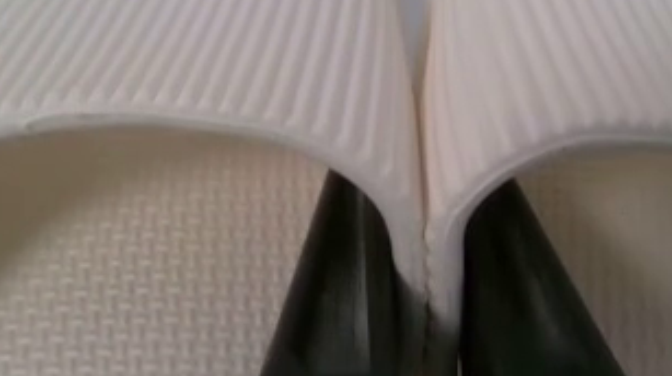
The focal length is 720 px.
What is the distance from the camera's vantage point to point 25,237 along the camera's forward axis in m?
0.21

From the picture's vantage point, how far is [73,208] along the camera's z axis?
0.22 m

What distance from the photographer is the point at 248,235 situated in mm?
222

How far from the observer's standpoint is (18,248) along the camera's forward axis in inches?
7.93
